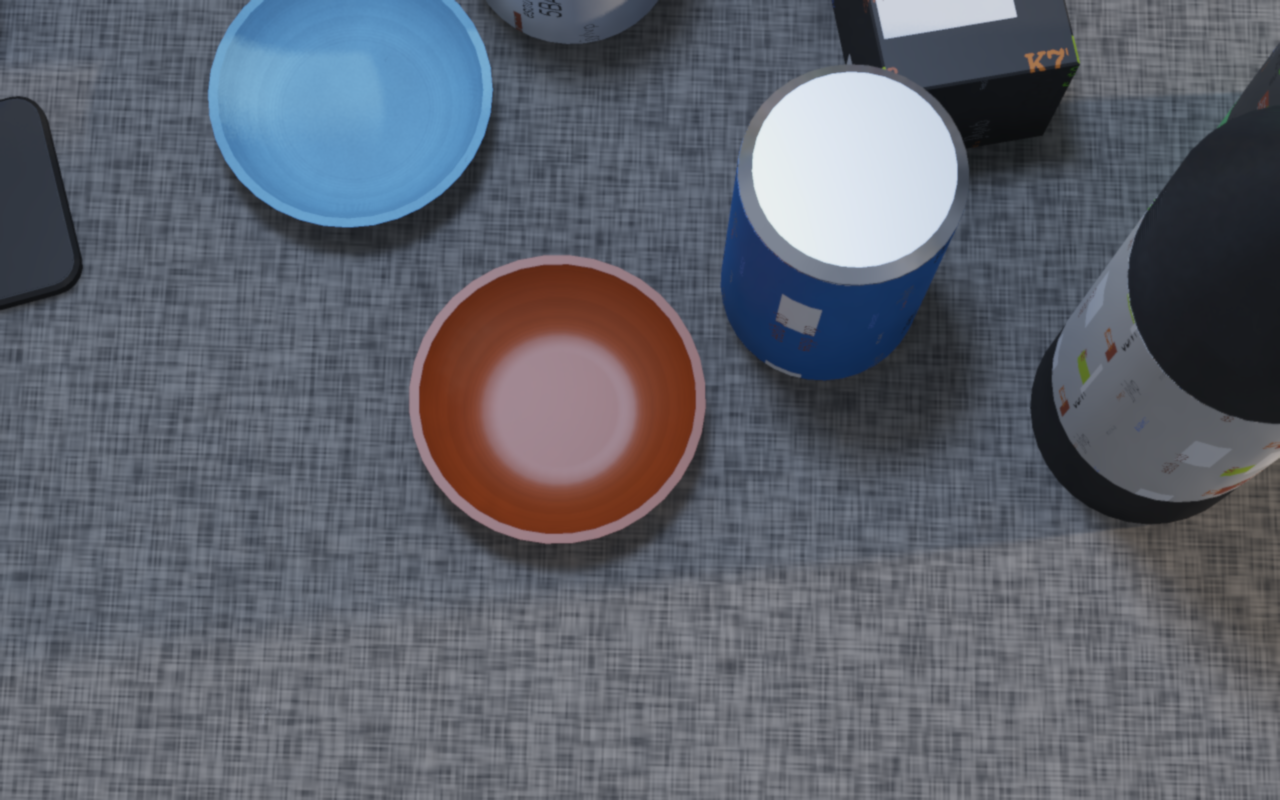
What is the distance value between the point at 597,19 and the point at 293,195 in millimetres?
117

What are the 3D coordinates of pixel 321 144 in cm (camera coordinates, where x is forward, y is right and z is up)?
(77.7, -10.7, 8.6)

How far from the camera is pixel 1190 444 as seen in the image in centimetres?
64.5

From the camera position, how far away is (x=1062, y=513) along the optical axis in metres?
0.754

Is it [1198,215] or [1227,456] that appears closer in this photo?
[1198,215]

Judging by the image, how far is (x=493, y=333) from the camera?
2.489 feet

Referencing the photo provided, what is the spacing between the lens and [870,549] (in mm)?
751

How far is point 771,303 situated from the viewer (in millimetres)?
695

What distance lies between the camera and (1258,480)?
757 mm

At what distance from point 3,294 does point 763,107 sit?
26.9cm

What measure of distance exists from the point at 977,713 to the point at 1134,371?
156 mm

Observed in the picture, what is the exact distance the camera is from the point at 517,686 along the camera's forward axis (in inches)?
29.13

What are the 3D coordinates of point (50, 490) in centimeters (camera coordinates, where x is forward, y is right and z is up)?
(75.3, -19.3, -3.0)

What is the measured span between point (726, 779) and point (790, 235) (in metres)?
0.188

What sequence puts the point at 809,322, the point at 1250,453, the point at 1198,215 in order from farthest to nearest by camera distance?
the point at 809,322, the point at 1250,453, the point at 1198,215

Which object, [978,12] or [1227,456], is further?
[978,12]

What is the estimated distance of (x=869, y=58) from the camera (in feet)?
2.423

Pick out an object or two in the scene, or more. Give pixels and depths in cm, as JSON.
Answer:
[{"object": "can", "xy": [839, 219], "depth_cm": 64.9}]
